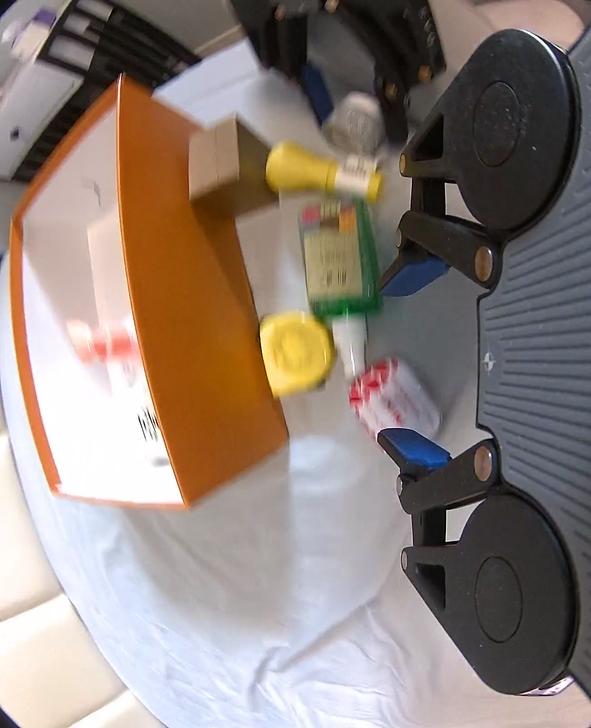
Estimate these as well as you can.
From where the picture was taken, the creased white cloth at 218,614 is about 329 mm away.
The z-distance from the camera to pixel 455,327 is 200 mm.
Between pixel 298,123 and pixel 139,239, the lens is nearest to pixel 139,239.
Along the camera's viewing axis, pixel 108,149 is 229 mm out.
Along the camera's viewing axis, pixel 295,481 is 259 mm out.
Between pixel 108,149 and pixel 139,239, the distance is 170 mm.
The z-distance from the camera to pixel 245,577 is 297 mm.
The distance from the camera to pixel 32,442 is 521 mm.
